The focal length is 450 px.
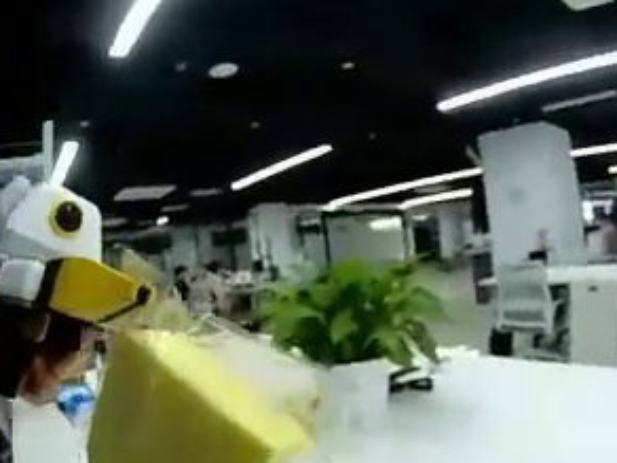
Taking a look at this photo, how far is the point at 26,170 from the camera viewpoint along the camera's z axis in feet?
6.682

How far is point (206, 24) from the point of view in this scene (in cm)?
295.7

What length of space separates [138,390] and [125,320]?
3.3 cm

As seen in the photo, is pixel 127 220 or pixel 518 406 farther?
pixel 127 220

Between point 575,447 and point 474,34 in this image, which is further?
point 474,34

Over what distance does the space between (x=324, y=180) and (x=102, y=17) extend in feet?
12.447

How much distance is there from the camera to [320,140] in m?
5.332

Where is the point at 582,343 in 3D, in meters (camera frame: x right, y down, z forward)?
(1.892, 0.682, 2.584)

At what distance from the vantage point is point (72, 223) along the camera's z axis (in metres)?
0.271

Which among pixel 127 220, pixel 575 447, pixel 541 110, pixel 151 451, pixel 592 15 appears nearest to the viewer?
pixel 151 451

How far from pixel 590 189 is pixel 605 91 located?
1.446 metres

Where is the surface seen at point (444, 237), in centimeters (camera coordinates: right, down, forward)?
(172.7, 4.3, 551.1)

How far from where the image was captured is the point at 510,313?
320.0cm

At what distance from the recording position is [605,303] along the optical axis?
8.147ft

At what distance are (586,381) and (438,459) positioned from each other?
47.1cm

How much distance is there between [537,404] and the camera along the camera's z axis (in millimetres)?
747

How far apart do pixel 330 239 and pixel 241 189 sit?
1.357 metres

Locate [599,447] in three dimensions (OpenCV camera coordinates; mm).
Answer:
(456, 306, 521)

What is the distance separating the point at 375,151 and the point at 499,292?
113.98 inches

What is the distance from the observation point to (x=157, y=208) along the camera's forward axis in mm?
5515

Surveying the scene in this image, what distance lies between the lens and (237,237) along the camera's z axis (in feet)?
18.482

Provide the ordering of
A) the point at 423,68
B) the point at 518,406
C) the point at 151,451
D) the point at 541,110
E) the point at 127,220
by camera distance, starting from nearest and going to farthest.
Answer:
the point at 151,451, the point at 518,406, the point at 423,68, the point at 541,110, the point at 127,220

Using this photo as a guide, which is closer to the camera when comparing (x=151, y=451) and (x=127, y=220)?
(x=151, y=451)
